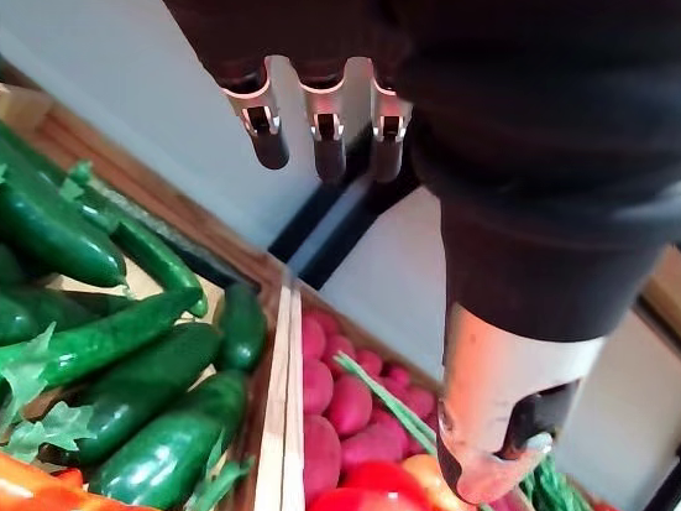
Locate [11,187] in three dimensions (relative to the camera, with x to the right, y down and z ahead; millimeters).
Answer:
(-213, -44, 261)

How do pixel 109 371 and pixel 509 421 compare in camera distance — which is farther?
pixel 109 371

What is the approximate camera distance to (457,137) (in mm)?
61

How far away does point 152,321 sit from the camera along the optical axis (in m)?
0.277

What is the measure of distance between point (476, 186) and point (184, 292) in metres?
0.324

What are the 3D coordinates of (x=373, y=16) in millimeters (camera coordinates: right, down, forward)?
(6, -39, 63)

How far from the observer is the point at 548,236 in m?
0.058

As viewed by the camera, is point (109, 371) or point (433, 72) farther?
point (109, 371)

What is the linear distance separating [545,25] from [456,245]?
4.1 cm

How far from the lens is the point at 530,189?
5.7 centimetres

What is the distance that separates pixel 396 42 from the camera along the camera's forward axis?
63 mm

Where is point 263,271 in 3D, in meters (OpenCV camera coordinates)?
(-0.102, 0.022, 0.508)

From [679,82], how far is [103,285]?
32.3 cm

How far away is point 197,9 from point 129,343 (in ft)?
0.746

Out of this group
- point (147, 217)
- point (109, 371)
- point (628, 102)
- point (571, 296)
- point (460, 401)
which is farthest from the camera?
point (147, 217)

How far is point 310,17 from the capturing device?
0.226 feet

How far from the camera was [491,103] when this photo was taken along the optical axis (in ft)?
0.167

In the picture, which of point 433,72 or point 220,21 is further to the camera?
point 220,21

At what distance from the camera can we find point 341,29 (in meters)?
0.069

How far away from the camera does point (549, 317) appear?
0.233 feet

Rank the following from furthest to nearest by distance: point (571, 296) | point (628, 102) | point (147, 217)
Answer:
point (147, 217)
point (571, 296)
point (628, 102)

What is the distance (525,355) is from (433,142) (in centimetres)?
4.9

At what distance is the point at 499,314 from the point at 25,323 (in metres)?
0.236
